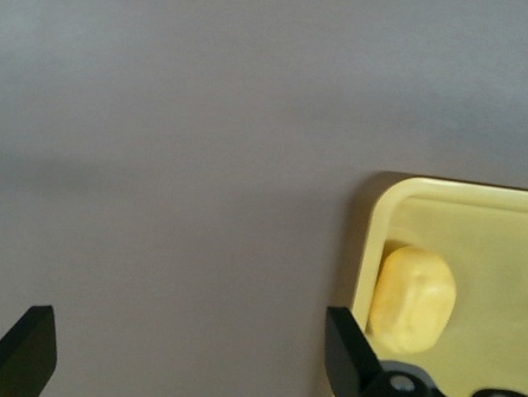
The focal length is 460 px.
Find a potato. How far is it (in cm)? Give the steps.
Location: (411, 298)
Edge pixels: (399, 353), (426, 250)
Size in pixels = sqrt((426 - 399)**2 + (353 - 250)**2) = 106 px
Actual size ~ 9.1 cm
Depth = focal length * actual size / size in pixels = 460 * 9.1 / 106 = 39.5 cm
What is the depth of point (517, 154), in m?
0.391
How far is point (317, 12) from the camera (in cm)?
37.3
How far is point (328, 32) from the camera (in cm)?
37.6
